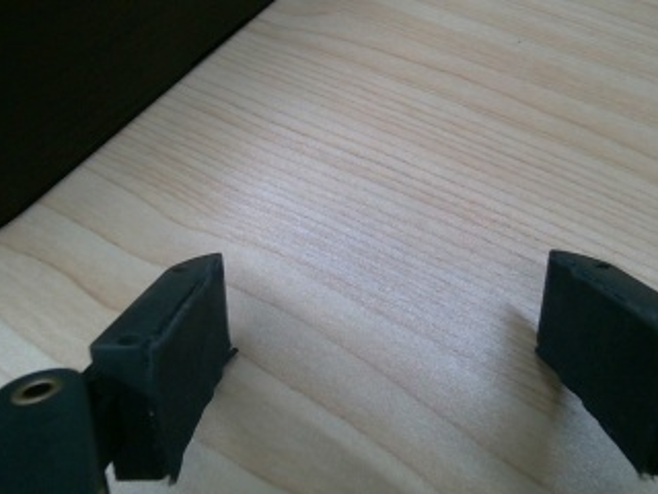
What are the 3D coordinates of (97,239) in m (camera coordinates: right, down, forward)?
(-0.061, -0.002, 0.120)

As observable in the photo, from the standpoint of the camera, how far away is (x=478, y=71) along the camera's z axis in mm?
150

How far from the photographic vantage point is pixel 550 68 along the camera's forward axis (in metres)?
0.15

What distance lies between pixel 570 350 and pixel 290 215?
7.5cm

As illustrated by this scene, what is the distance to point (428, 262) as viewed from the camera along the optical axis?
0.374 ft

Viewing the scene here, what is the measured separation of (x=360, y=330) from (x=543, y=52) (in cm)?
12.1

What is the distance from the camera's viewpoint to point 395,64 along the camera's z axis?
0.15 metres

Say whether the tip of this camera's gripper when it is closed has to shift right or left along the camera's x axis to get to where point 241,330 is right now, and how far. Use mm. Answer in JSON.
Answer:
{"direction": "left", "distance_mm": 33}

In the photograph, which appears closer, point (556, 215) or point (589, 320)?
point (589, 320)

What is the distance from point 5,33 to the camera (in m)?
0.10

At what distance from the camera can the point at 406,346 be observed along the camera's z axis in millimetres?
103

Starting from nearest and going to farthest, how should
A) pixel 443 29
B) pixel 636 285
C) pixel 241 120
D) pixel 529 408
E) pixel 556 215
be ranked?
1. pixel 636 285
2. pixel 529 408
3. pixel 556 215
4. pixel 241 120
5. pixel 443 29

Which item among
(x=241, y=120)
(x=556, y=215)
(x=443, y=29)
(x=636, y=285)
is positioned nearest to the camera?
(x=636, y=285)

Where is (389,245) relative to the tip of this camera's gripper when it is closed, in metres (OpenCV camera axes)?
(0.003, -0.009, 0.005)

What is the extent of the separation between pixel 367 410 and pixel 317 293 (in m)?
0.03

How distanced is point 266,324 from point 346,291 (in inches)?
0.83

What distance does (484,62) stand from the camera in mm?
151

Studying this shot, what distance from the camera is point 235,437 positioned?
95 millimetres

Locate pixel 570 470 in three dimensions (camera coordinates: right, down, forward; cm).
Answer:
(5.0, 4.6, 8.9)

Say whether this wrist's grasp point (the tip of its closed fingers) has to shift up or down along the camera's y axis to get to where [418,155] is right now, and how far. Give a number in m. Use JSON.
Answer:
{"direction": "up", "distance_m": 0.036}

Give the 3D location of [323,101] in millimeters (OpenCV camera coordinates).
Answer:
(-2, -47, 144)

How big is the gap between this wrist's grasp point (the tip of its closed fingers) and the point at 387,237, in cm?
1.3

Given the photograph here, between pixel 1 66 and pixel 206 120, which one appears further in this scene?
pixel 206 120

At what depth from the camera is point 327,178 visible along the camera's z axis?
0.421 ft

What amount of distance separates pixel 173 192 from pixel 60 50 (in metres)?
0.04

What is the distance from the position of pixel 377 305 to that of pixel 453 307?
19 millimetres
